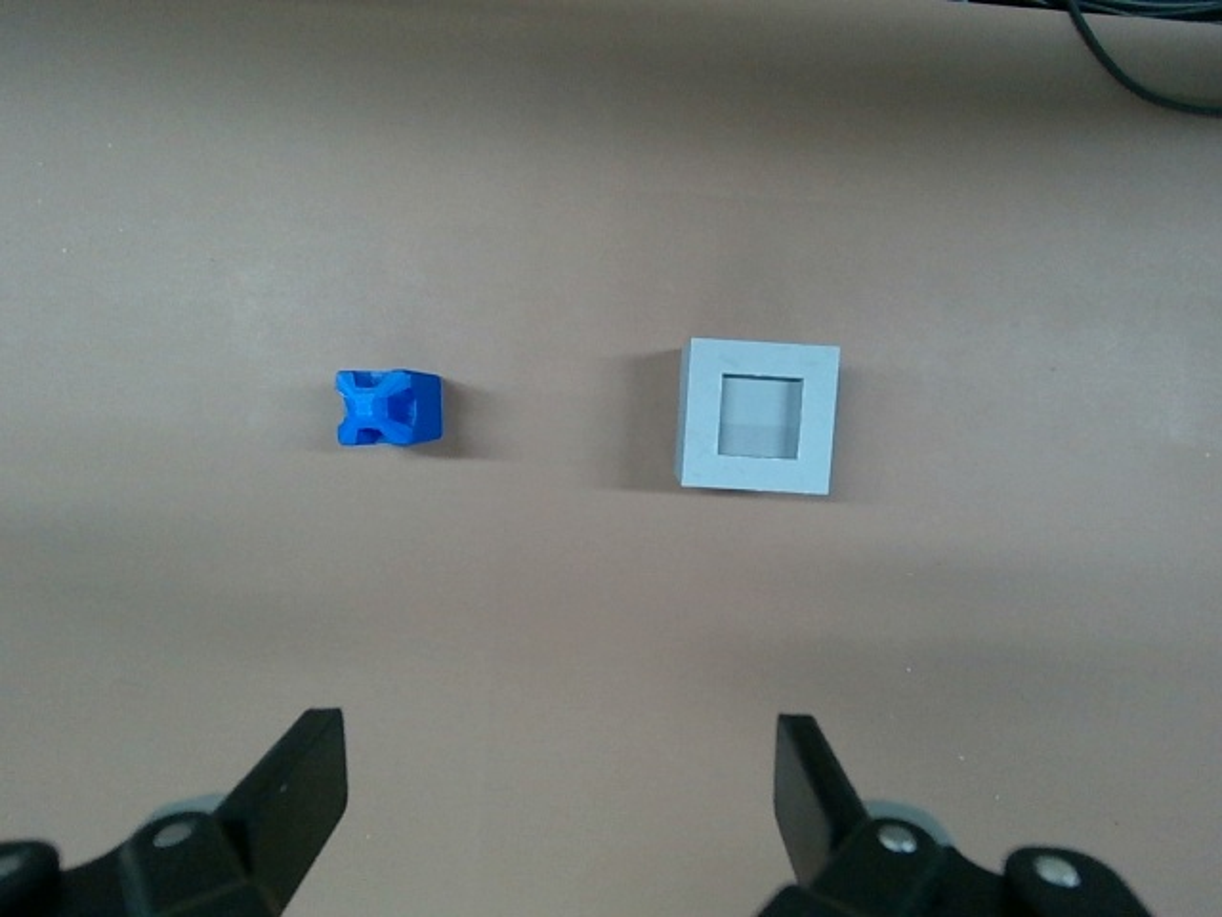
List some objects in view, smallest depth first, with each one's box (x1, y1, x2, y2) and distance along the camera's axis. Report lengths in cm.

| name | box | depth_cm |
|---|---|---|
| light blue square block | [676, 338, 840, 495] | 44.8 |
| small blue block | [336, 369, 443, 447] | 45.0 |

